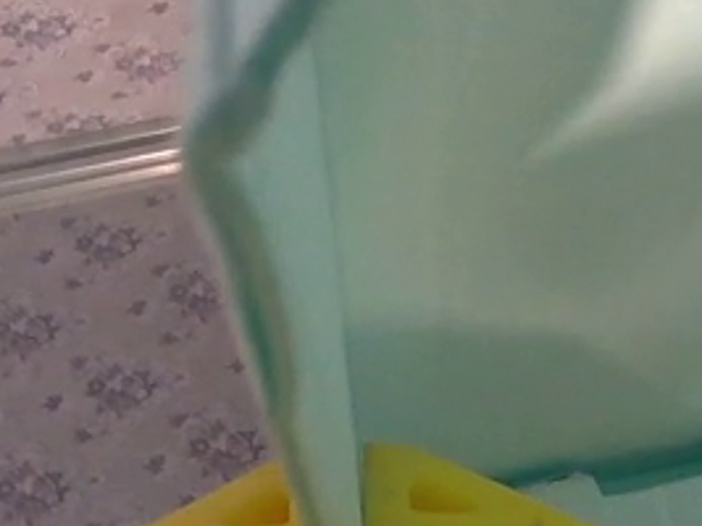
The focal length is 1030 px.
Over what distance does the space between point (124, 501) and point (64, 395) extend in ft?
0.288

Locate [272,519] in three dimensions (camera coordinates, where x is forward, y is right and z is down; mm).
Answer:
(83, -6, 20)

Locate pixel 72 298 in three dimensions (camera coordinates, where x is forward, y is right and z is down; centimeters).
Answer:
(76.0, -20.4, 2.5)

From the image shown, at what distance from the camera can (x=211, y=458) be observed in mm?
703

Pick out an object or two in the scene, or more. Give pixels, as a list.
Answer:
- upright box panel (287, 282)

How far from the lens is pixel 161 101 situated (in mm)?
774

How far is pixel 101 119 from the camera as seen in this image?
778mm

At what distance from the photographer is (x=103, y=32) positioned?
0.693 m

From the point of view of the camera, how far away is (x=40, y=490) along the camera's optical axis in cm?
69.8

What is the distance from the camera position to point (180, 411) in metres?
0.719

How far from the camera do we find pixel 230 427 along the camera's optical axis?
0.712 metres

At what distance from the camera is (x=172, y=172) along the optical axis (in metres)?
0.799
